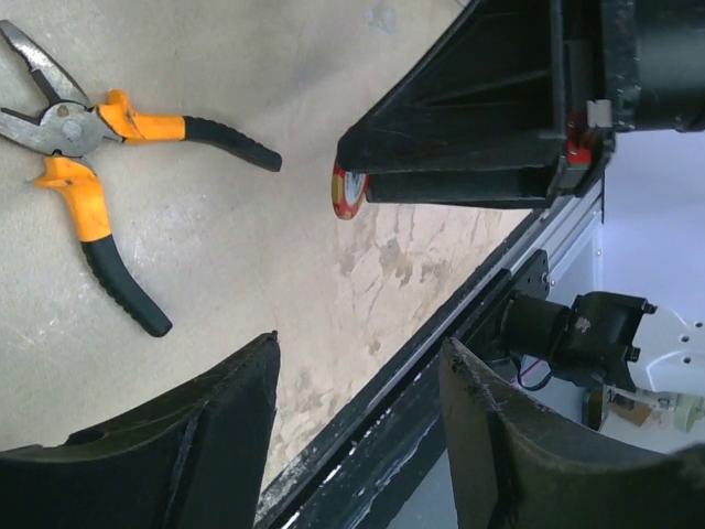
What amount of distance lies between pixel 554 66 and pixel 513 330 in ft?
1.254

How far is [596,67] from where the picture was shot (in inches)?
5.90

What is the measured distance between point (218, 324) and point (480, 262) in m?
0.289

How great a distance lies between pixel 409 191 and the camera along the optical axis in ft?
0.696

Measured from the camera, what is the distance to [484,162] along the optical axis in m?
0.162

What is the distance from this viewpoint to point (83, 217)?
0.677 ft

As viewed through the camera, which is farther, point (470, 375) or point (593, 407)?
point (593, 407)

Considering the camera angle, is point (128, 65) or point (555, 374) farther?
point (555, 374)

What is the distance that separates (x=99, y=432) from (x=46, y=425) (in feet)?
0.597

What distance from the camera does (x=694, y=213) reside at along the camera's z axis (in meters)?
0.591

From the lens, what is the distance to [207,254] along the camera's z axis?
264 mm

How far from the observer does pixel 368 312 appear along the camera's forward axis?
1.208 ft

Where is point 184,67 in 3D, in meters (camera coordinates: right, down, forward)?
(-0.081, -0.095, 0.235)

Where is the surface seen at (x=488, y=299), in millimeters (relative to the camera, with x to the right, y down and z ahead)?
(144, 37, 491)

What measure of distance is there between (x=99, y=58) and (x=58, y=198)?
0.205ft

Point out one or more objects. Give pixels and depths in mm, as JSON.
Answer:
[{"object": "held chip", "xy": [348, 193], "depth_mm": 196}]

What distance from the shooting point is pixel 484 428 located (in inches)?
3.40
